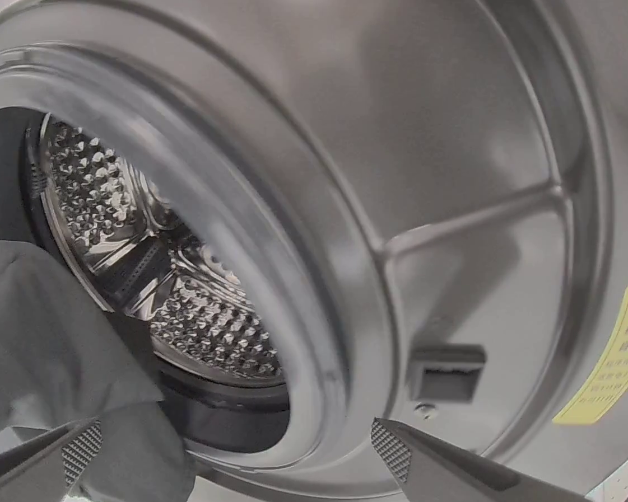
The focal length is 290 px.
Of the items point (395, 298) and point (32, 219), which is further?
point (32, 219)

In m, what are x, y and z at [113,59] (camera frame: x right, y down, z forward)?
(-0.049, -0.053, 0.057)

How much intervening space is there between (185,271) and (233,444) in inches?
14.50

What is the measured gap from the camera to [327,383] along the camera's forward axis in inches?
3.81

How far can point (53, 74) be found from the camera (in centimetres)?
5.6

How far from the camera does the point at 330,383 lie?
9.6cm

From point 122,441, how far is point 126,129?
213 mm

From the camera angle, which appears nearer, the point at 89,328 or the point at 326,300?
the point at 326,300

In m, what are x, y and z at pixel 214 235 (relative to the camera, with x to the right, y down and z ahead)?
(-0.026, -0.004, 0.074)

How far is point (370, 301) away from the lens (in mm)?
79

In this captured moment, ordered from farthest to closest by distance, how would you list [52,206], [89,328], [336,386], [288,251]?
[52,206]
[89,328]
[336,386]
[288,251]

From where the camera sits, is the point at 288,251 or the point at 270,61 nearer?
the point at 270,61

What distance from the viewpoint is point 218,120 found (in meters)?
0.06

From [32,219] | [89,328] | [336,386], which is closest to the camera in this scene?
[336,386]

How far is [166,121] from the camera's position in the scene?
0.204 ft

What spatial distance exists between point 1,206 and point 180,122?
0.24 metres

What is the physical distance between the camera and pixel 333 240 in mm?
73

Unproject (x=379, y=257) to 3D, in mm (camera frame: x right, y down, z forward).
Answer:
(16, 1, 71)

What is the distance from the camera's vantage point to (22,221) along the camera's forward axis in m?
0.18

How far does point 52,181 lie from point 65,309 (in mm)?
175

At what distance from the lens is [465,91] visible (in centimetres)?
4.6

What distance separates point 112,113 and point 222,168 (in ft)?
0.11

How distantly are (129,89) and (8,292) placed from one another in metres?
0.14
